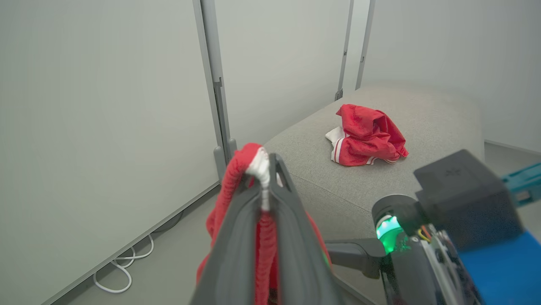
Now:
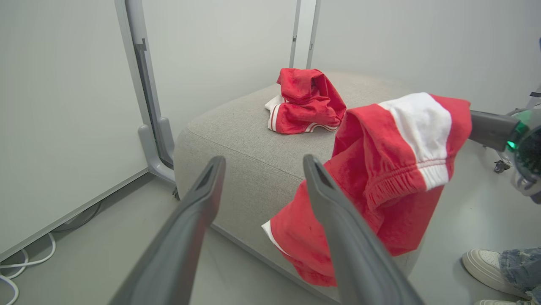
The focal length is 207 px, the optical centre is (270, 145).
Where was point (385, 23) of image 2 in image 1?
[444, 35]
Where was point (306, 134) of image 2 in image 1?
[367, 166]
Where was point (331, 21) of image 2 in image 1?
[384, 35]
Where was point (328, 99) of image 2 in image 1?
[388, 135]
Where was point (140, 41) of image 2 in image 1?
[217, 80]
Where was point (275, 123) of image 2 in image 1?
[339, 156]
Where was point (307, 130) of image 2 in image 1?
[368, 163]
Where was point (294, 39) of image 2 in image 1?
[345, 53]
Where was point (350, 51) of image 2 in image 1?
[405, 63]
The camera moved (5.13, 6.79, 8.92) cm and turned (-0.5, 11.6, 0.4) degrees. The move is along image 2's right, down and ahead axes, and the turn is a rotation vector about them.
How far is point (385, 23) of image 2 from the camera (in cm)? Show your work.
Same point in image 1: (444, 35)
Lens distortion: too large to triangulate
Depth by eye ~ 106.3 cm
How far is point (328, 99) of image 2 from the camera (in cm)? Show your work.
Same point in image 1: (388, 135)
Lens distortion: small
Corrected for the turn = (388, 135) rotated by (0.5, -11.6, -0.4) degrees = (338, 134)
Shift in y = 134 - 99 = 35 px
Pixels from centre = 134 - 145 = -11 px
Depth = (focal length * move down - pixels from centre * move ahead) / shift = (207 * 6.79 - (-11) * 8.92) / 35 = (1405.53 - (-98.12)) / 35 = 1503.65 / 35 = 43.0 cm
